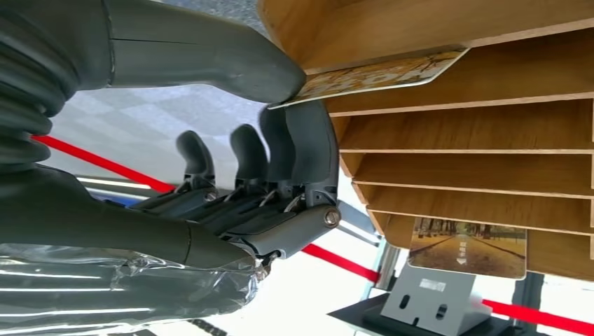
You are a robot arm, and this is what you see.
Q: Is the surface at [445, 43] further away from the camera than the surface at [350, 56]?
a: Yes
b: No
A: b
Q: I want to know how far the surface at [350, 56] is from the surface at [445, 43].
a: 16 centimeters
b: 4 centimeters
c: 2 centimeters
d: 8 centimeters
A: b
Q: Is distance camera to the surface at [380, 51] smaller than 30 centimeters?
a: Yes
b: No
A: a
